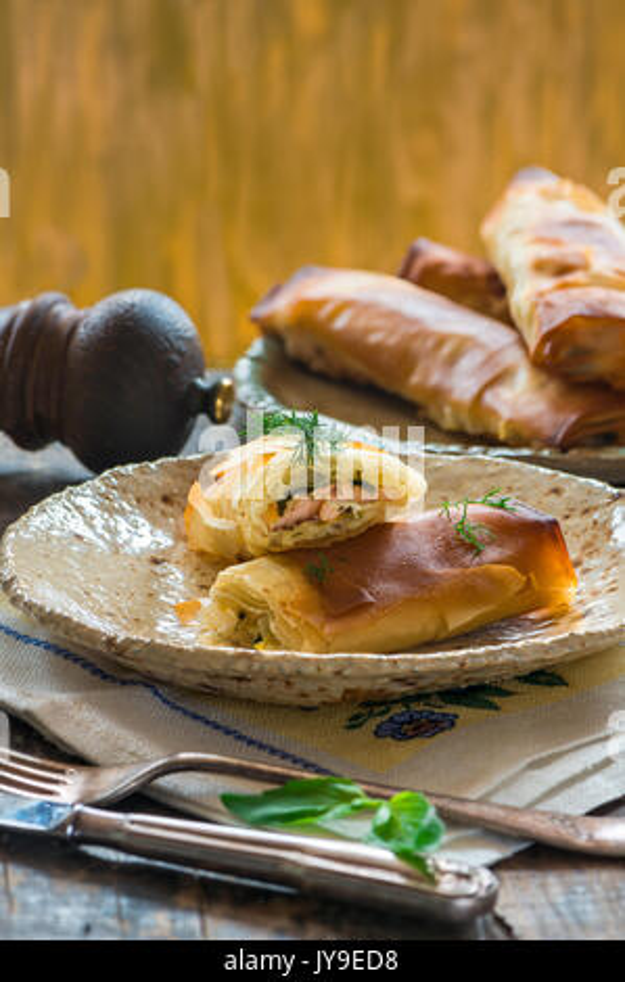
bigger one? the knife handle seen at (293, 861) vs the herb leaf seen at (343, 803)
That's the knife handle.
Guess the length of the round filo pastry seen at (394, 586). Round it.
Maybe 4 inches.
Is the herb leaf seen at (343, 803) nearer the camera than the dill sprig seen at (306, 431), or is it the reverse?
The herb leaf is the nearer one.
